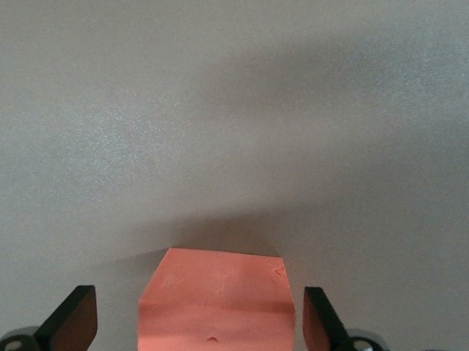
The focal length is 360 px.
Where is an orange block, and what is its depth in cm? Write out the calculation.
Location: (214, 317)
Opposite edges: (138, 319), (295, 319)
Apparent size = 295 − 138 = 157 px
Real size ≈ 6.1 cm
Depth = focal length × real size ÷ apparent size = 360 × 6.1 ÷ 157 = 14.0 cm
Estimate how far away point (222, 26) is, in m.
0.18
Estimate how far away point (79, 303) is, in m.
0.13
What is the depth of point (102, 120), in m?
0.19
